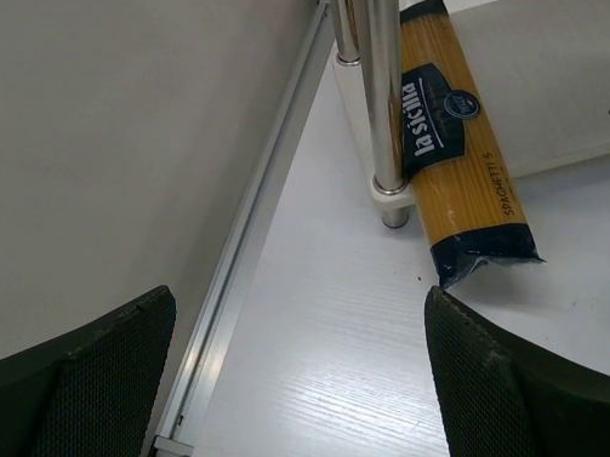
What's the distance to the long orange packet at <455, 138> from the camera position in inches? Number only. 14.9
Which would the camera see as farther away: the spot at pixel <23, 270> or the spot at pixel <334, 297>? spot at pixel <334, 297>
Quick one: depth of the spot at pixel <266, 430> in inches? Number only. 15.6
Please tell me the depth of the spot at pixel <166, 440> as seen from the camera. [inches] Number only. 16.5
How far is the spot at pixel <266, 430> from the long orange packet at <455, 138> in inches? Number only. 11.3
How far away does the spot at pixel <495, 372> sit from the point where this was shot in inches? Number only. 3.5
